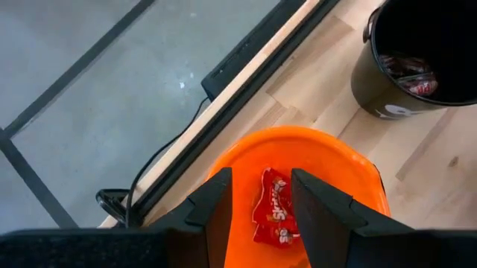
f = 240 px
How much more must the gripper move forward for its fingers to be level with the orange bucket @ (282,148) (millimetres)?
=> Around 136 millimetres.
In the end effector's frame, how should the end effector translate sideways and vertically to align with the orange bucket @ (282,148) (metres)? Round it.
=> Right by 0.03 metres / down by 0.04 metres.
